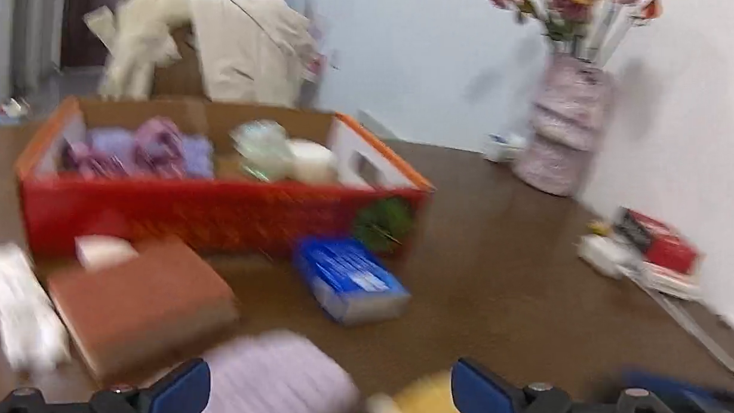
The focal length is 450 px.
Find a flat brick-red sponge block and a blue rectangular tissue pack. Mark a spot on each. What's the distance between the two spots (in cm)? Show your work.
Flat brick-red sponge block: at (144, 304), depth ≈ 23.2 cm
Blue rectangular tissue pack: at (350, 280), depth ≈ 31.0 cm
Offset in the image plane ≈ 11.7 cm
Depth offset = 31.0 - 23.2 = 7.8 cm
Distance = √(offset in the image plane² + depth offset²) = √(11.7² + 7.8²) = 14.1 cm
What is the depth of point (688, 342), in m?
0.386
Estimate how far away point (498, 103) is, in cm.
92.9
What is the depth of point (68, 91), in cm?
310.2
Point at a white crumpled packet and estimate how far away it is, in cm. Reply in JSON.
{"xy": [16, 304], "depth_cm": 21.5}
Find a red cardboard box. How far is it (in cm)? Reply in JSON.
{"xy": [216, 214], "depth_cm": 31.2}
